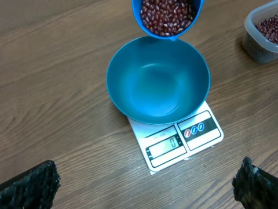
Estimate the camera's range to point (193, 63). I need it in meters. Tell me briefly. Answer: Estimated at 0.333 meters.
Which one is deeper in the image, the scale near (176, 143) or point (162, 34)? Tell me briefly. Answer: The scale near (176, 143) is the more distant one.
Tell me which of point (45, 167) and point (120, 63) sits nearer to the lens. Tell me briefly. Answer: Point (45, 167) is closer to the camera.
From this vantage point, how far off is point (33, 49)? I need it in meters. Tell me briefly. Answer: The depth is 0.477 meters.
i need the depth for point (19, 184)
I need it in meters. Tell me briefly. Answer: Its depth is about 0.072 meters.
